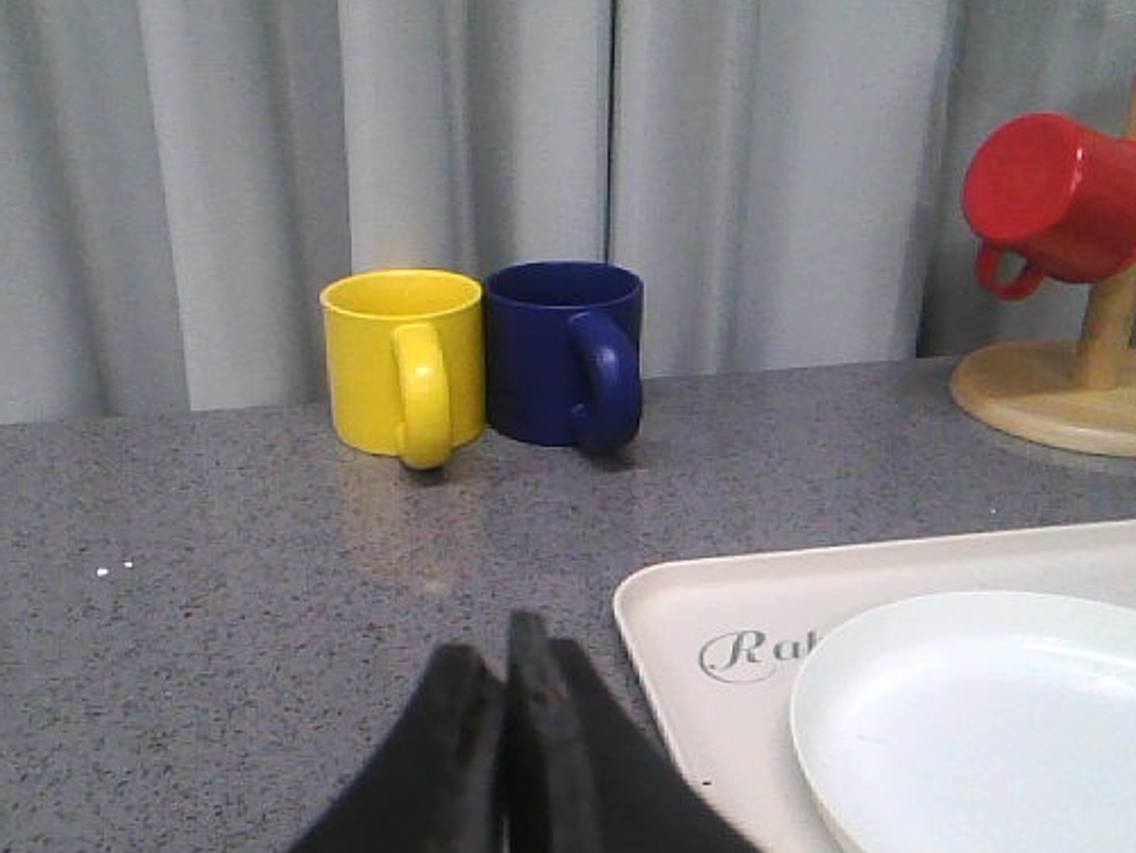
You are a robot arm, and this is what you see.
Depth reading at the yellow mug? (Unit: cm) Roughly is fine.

about 57 centimeters

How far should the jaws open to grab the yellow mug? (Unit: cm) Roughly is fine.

about 8 centimeters

